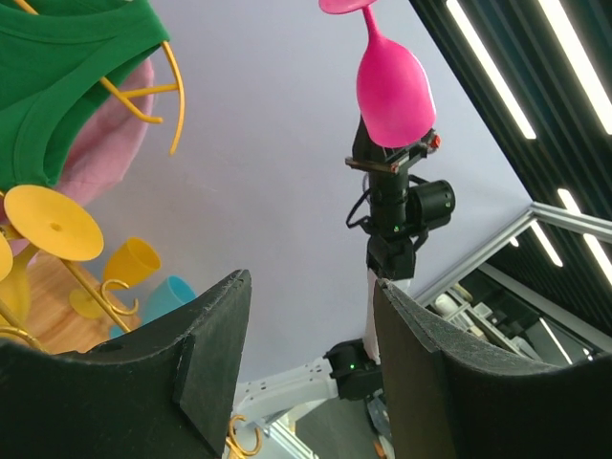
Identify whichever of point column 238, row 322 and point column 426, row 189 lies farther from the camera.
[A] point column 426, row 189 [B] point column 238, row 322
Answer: [A]
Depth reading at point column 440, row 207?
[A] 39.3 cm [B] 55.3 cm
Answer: [B]
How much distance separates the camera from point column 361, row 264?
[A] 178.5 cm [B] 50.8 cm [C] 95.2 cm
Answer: [C]
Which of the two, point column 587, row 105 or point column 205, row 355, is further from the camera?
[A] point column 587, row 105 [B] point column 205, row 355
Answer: [A]
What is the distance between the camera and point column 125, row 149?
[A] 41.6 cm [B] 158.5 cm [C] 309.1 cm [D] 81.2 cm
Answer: [A]
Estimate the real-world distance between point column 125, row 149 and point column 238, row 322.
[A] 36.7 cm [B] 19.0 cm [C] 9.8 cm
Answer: [A]
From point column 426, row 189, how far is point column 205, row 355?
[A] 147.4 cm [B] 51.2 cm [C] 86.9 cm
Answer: [B]
